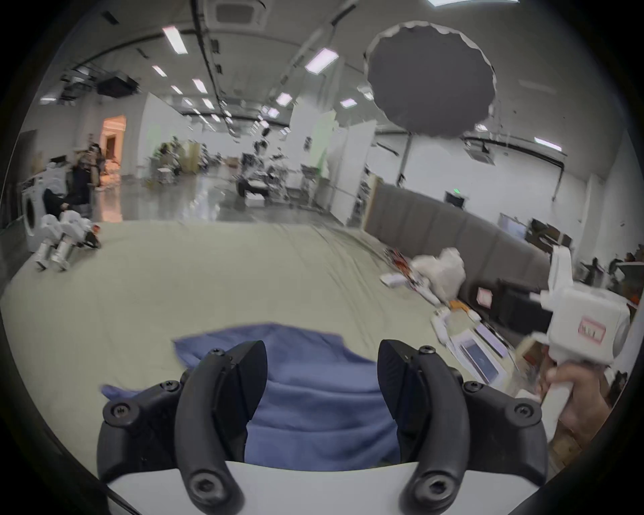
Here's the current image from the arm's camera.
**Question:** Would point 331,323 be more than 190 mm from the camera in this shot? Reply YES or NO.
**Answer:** YES.

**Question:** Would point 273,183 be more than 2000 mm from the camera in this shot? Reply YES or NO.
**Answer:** YES.

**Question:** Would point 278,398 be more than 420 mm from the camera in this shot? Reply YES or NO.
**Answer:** NO.

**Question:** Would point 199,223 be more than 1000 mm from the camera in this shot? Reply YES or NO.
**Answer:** NO.

